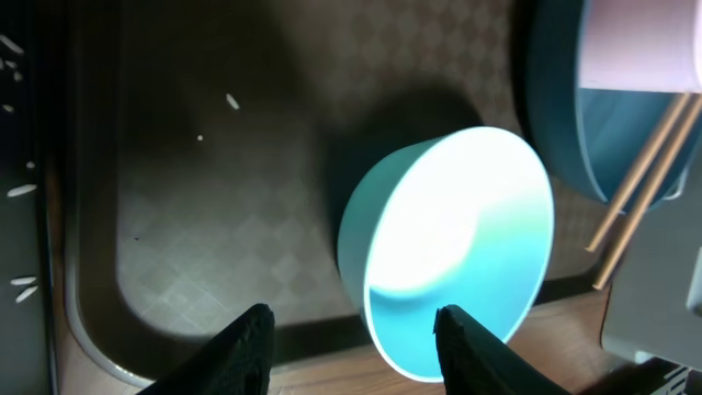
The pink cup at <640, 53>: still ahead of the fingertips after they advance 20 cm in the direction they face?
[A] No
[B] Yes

A

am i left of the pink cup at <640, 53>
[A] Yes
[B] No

A

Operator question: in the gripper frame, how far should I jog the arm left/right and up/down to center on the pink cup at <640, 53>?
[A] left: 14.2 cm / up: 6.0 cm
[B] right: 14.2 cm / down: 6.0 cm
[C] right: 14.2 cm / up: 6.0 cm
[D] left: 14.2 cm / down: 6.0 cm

C

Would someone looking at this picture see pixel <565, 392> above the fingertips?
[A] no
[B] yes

A

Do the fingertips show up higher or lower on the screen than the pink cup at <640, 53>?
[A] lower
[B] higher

A

